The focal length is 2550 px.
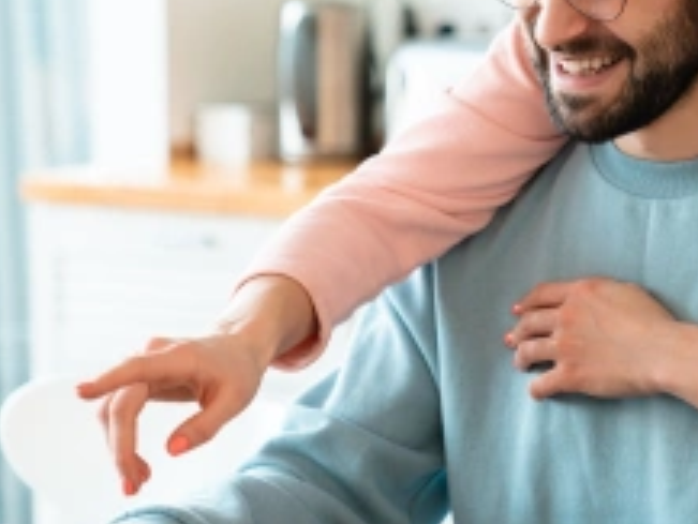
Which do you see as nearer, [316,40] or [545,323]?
[545,323]

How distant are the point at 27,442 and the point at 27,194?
1.48 m

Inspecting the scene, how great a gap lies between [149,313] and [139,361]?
6.36ft

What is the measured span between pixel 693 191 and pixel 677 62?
3.5 inches

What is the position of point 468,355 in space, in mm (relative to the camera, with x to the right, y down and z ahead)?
(83, 65, 1773)

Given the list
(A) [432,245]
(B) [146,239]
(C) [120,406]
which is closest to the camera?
(C) [120,406]

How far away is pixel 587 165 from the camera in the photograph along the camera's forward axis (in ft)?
5.79

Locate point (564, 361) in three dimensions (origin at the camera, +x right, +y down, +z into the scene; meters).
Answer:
(0.14, 0.06, 1.64)

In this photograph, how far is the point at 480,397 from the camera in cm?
176

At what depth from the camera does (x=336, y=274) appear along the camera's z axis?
5.74 feet

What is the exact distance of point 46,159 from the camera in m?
4.02

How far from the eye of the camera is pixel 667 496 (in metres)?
1.65

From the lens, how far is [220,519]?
5.35 feet

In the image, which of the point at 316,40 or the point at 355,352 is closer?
the point at 355,352

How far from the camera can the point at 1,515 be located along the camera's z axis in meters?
4.01

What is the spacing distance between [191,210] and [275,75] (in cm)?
61

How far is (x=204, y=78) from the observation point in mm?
3856

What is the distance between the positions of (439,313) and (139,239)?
1.74 m

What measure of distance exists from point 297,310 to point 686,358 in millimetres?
297

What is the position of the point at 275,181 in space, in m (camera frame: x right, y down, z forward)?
(-0.10, -0.11, 3.46)

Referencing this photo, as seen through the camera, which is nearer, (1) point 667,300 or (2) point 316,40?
(1) point 667,300

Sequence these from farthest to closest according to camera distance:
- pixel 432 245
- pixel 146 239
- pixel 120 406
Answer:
1. pixel 146 239
2. pixel 432 245
3. pixel 120 406

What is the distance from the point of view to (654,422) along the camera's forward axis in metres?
1.66
